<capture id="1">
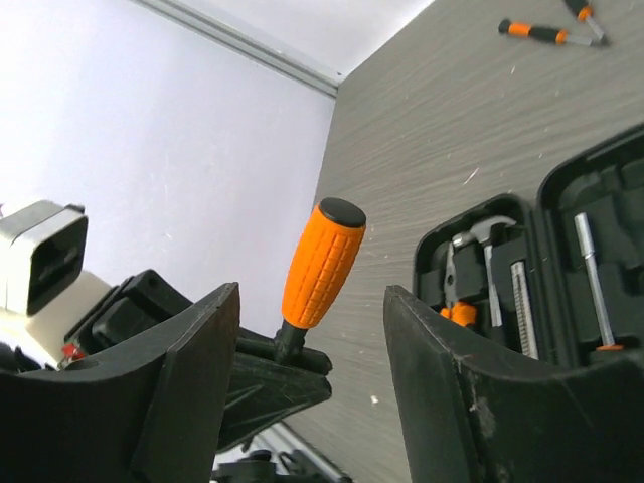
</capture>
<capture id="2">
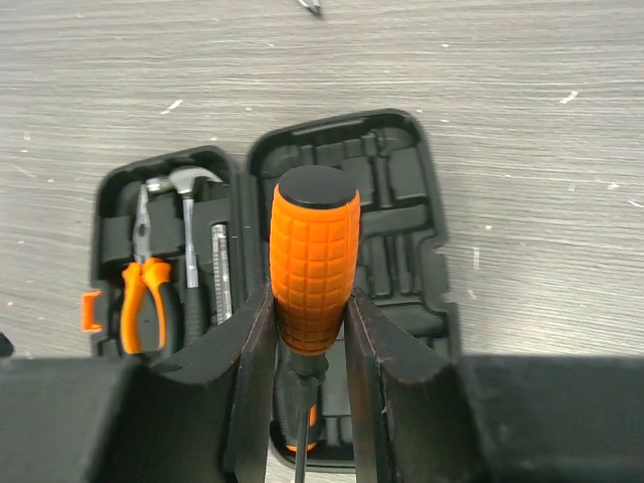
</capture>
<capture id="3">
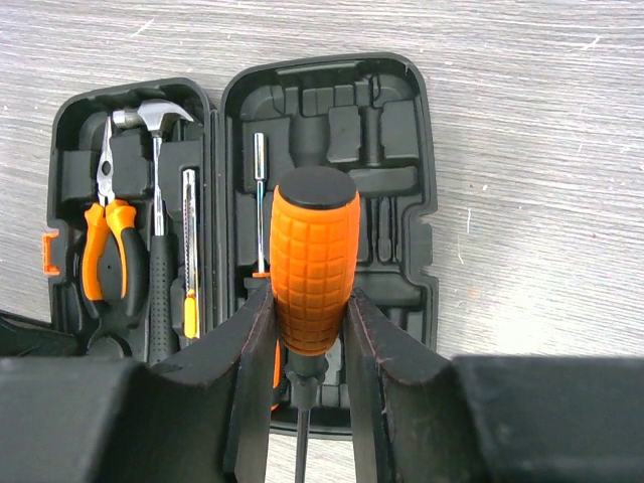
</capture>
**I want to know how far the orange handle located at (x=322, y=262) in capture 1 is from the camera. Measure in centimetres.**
around 16.4 cm

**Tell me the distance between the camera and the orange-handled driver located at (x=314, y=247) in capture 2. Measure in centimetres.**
around 11.0 cm

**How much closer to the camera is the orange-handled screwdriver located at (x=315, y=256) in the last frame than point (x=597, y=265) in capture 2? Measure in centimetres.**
15.9 cm

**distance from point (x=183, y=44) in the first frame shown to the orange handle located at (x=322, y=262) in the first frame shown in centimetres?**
around 78.6 cm

